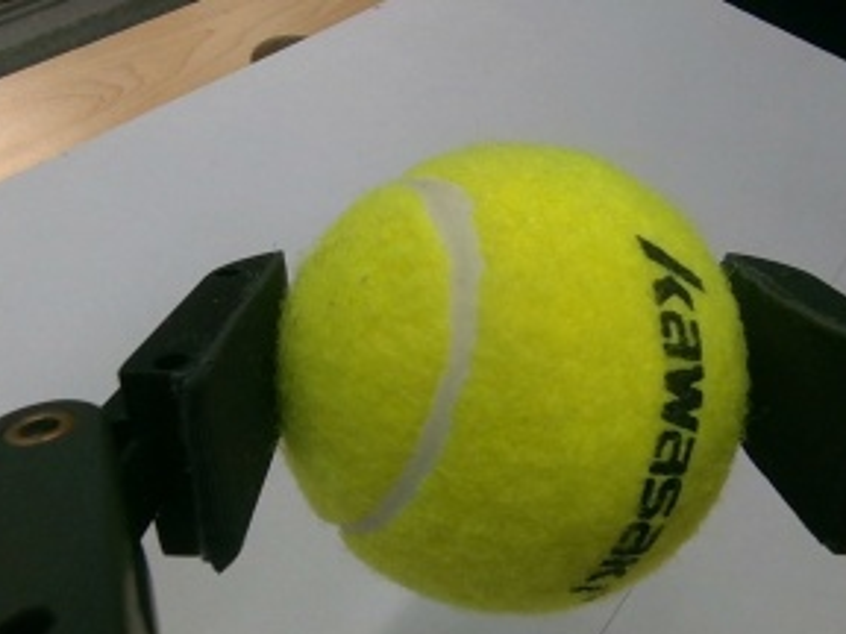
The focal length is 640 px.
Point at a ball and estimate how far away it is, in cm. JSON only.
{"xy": [515, 374], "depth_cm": 7.6}
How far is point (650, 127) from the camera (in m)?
0.348
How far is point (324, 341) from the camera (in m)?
0.087
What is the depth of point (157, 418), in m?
0.076
